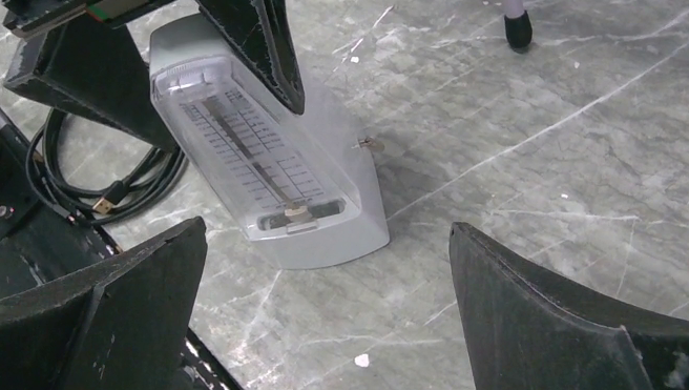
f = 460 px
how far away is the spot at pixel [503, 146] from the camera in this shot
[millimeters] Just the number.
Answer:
342
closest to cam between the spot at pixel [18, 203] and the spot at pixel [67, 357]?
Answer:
spot at pixel [67, 357]
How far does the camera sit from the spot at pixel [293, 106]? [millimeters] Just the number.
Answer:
208
